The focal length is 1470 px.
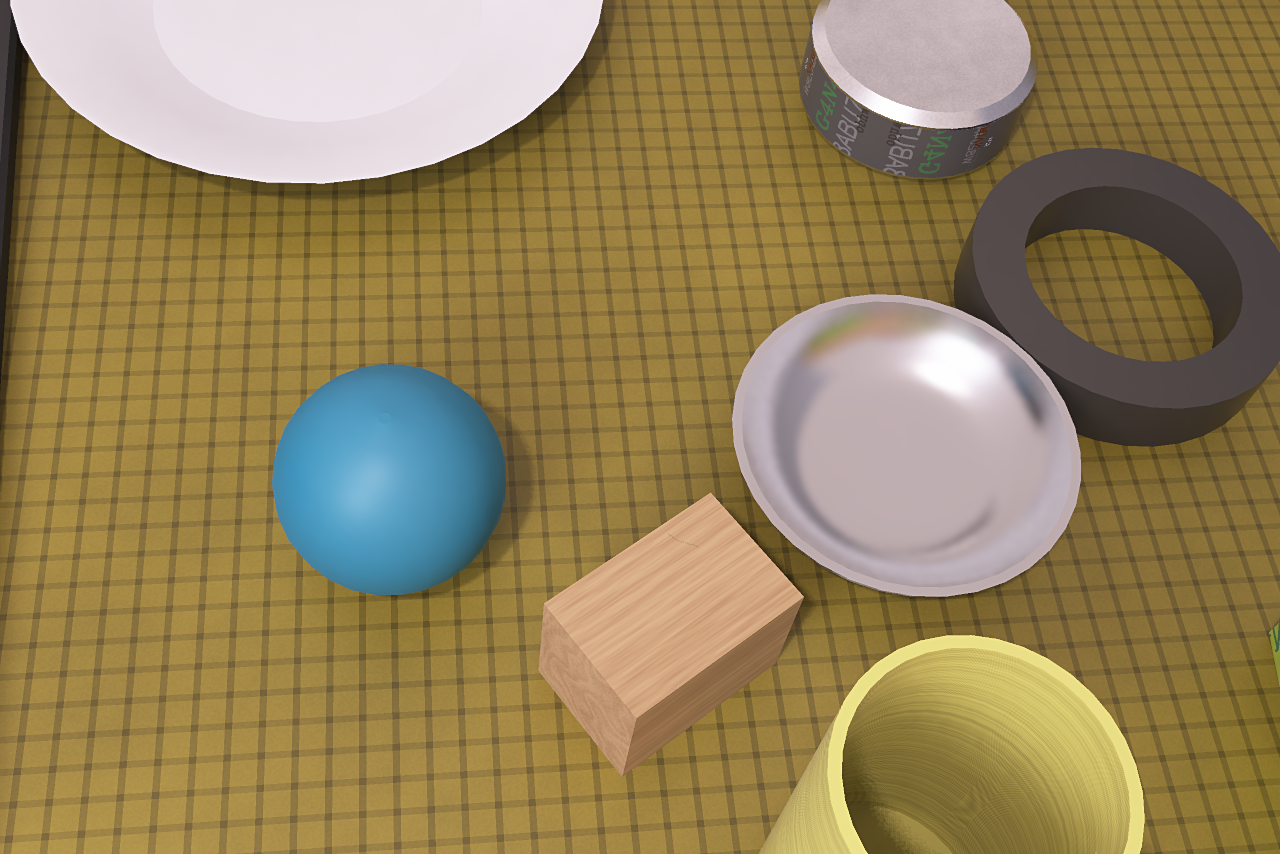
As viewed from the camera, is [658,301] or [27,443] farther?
[658,301]

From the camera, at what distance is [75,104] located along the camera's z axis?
0.503 meters

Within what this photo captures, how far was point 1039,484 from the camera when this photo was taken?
46.8 centimetres

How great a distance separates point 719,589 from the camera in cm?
40.2

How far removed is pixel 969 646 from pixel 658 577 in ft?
0.339

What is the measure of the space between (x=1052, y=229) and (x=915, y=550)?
151mm

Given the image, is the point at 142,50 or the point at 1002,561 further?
the point at 142,50

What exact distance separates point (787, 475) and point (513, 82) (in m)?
0.182

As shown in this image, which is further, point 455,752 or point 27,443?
point 27,443

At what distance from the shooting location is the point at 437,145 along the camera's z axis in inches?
20.14

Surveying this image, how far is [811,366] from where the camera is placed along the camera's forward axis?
0.488 m

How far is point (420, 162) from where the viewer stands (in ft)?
1.649

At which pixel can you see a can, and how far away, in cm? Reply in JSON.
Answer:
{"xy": [917, 82], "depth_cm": 52.9}

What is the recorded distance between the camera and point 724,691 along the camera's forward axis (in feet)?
1.394

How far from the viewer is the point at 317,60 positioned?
0.550 meters

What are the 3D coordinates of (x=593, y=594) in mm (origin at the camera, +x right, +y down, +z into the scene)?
(-13, 45, 398)

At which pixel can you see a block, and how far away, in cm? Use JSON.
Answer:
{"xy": [666, 632], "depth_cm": 39.4}

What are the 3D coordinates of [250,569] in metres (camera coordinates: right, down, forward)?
(-0.117, 0.043, 0.443)

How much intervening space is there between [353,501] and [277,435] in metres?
0.087
